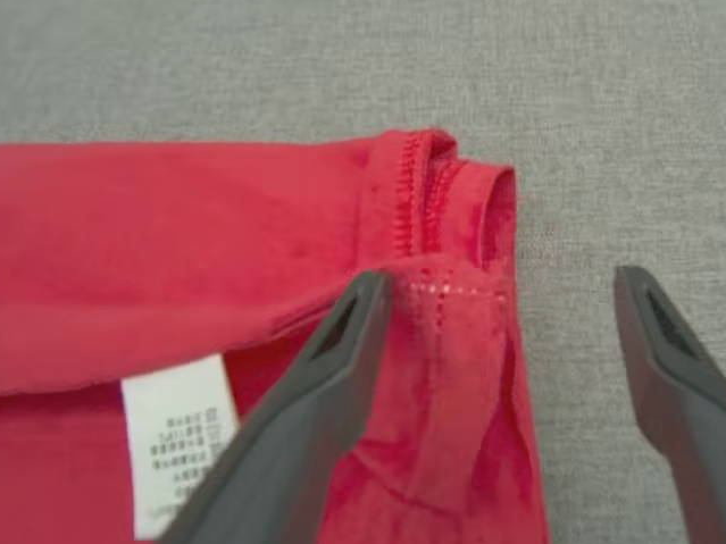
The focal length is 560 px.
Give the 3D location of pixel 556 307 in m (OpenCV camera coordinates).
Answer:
(0.051, 0.010, 0.143)

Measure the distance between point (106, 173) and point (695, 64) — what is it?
0.620 feet

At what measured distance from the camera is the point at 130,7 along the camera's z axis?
0.817 feet

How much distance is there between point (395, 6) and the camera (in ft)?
0.700

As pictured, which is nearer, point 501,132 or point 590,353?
point 590,353

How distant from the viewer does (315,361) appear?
3.43 inches

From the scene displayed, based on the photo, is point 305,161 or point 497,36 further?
point 497,36

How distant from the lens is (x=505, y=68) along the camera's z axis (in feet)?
0.606

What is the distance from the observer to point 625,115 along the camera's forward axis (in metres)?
0.165

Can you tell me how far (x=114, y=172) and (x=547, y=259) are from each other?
0.127 m

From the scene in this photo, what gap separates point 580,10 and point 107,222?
0.171m

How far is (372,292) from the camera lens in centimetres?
10.3

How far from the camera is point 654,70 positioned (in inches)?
6.73

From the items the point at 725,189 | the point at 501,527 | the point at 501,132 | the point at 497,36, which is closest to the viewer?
the point at 501,527

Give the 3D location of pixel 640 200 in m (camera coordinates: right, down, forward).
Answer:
(0.080, -0.020, 0.150)

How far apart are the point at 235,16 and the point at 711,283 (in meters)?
0.200

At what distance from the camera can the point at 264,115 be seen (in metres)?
0.198

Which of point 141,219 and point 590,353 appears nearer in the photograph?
point 590,353

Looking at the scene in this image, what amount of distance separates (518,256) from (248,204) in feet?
0.251

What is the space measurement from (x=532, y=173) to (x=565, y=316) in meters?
0.047

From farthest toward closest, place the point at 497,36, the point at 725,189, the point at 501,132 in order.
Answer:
the point at 497,36 → the point at 501,132 → the point at 725,189

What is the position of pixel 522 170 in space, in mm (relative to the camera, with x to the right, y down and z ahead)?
(48, -31, 164)

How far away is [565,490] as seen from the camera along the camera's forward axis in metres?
0.126
